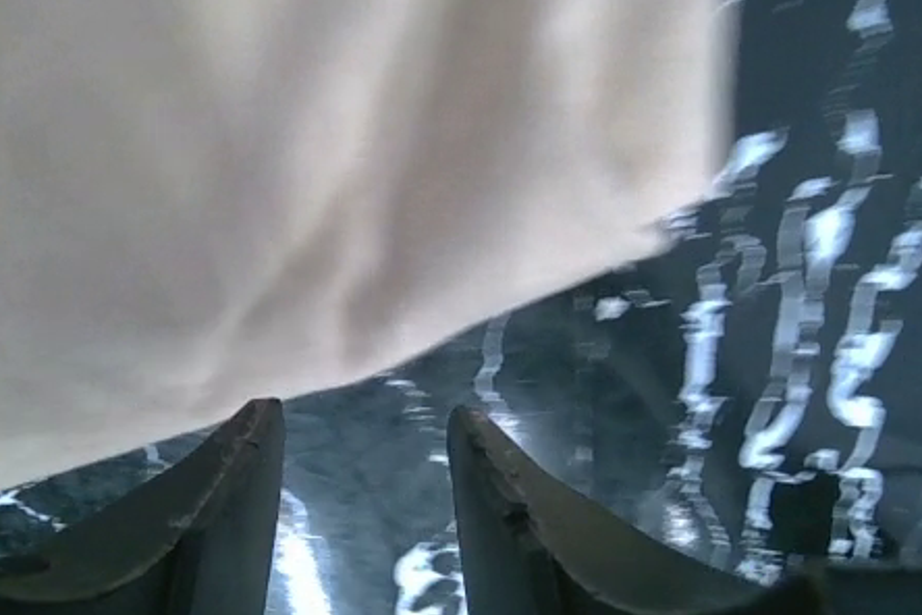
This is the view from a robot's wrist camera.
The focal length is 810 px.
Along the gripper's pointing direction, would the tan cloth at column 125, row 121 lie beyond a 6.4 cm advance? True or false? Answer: false
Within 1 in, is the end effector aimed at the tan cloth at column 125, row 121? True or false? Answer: false
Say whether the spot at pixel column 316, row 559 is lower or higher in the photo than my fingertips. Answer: lower
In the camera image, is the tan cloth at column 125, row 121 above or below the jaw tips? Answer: above
